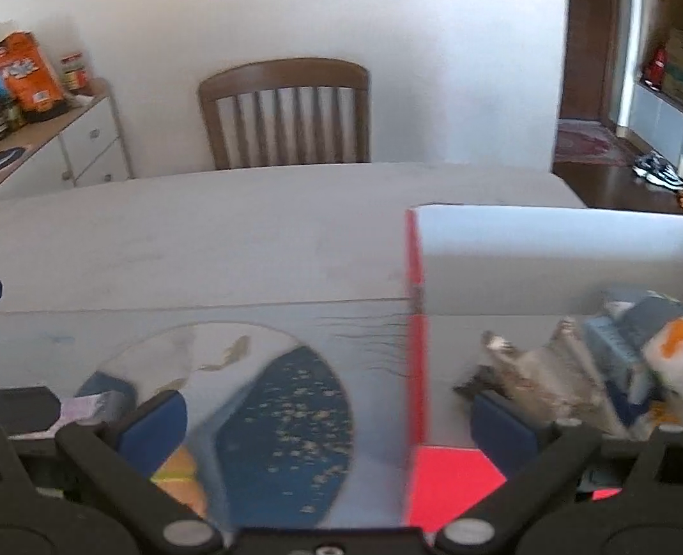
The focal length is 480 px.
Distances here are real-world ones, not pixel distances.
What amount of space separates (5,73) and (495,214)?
1253 millimetres

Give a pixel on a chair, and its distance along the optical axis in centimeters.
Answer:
[285,114], 124.6 centimeters

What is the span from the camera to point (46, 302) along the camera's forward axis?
0.471 meters

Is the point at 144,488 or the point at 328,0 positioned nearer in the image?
the point at 144,488

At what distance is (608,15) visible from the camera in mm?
2340

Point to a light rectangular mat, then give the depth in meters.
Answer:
(41, 344), 0.417 meters

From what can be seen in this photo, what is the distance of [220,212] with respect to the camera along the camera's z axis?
0.593m

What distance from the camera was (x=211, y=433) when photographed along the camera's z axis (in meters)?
0.334

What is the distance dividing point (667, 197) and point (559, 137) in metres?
0.789

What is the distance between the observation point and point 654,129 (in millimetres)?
2293

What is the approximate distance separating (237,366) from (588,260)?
0.311m

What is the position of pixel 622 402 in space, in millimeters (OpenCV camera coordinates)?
(212, 93, 304)

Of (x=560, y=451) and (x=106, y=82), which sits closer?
(x=560, y=451)

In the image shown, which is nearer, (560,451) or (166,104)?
(560,451)

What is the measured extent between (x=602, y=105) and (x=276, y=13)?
101.85 inches

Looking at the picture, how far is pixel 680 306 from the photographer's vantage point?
30.0cm

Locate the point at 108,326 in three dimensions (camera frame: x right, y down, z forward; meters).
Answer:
(-0.233, 0.048, 0.435)

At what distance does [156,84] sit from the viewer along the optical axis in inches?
47.01

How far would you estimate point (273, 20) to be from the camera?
3.602ft
